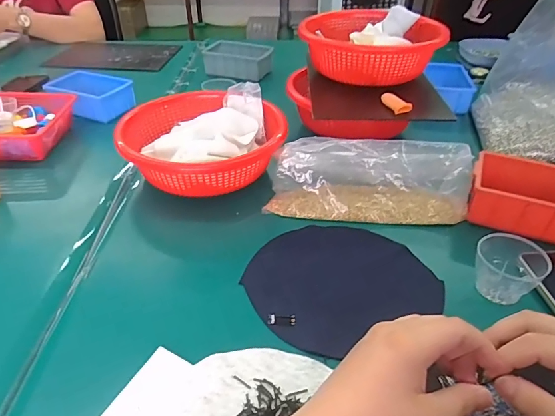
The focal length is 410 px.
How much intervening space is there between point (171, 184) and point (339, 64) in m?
0.32

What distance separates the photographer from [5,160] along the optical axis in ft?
2.06

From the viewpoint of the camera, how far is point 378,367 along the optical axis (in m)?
0.24

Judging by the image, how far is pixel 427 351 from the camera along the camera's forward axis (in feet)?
0.81

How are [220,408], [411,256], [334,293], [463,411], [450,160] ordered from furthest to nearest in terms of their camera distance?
[450,160]
[411,256]
[334,293]
[220,408]
[463,411]

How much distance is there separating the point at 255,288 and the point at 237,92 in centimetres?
32.7

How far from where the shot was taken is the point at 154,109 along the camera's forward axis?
573 millimetres

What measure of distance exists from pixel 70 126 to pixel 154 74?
0.31 metres

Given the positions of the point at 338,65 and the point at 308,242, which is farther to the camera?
the point at 338,65

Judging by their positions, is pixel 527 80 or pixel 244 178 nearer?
pixel 244 178

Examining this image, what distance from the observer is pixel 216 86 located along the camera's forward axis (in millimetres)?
776

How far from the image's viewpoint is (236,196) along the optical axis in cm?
58.3

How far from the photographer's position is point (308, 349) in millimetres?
376

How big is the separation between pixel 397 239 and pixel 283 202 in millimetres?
150

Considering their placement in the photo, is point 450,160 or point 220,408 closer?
point 220,408

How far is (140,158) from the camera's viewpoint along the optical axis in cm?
51.7

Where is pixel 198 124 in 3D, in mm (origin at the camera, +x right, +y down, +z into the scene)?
(-124, -131, 645)

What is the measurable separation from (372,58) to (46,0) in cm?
106.9

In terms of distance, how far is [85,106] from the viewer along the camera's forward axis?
2.365 feet

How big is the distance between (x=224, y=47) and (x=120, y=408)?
824mm

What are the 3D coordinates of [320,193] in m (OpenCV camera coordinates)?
(0.054, -0.018, 0.529)

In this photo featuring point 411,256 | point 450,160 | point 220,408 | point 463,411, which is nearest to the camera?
point 463,411

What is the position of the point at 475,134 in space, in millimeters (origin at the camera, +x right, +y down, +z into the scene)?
(336, -124, 712)
